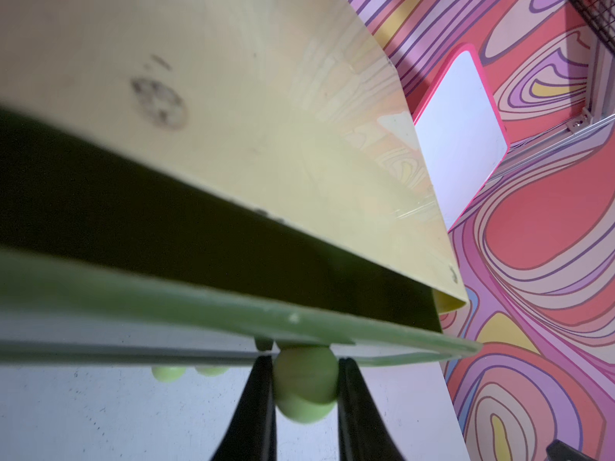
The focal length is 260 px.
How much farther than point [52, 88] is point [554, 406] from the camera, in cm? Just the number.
44.7
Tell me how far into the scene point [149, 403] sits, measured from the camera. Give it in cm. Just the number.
20.9
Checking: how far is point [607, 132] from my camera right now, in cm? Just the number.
48.4
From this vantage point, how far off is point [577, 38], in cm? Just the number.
35.8
